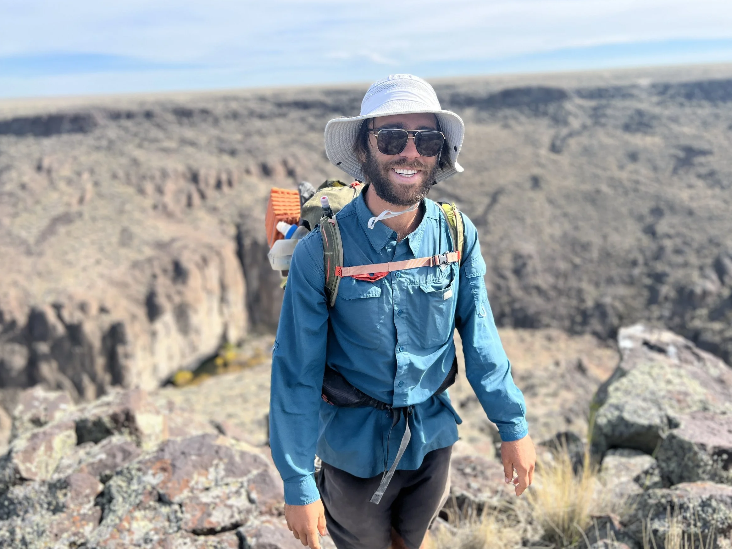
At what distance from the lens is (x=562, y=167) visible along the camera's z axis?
34355mm

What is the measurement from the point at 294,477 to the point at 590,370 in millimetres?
17807

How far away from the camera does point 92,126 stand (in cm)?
4162

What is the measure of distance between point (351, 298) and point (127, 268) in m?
22.4

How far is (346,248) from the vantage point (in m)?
2.29

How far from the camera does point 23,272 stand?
814 inches

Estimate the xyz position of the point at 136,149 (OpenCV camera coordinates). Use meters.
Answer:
(-14.47, -7.88, 33.54)

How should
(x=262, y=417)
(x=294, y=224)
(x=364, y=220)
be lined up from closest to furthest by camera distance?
1. (x=364, y=220)
2. (x=294, y=224)
3. (x=262, y=417)

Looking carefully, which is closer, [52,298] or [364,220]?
[364,220]

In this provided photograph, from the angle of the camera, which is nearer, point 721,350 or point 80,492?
point 80,492

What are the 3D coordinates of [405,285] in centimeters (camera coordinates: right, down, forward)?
(17, 5, 232)

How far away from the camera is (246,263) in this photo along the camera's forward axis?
2633 cm

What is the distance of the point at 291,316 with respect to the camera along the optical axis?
223 cm

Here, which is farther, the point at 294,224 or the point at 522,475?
the point at 294,224

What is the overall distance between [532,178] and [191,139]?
2316cm

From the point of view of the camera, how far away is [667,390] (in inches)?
225

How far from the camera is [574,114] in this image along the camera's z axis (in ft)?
139

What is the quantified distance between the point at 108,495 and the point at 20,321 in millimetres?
18305

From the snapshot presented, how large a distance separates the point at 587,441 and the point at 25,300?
20477 millimetres

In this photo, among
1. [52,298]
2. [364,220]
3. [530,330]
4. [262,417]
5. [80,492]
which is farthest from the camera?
[530,330]

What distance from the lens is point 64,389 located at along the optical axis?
19.5 metres

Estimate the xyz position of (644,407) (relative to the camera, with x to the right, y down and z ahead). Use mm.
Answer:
(2833, 1354, 5401)

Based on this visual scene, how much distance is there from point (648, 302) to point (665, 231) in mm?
5040
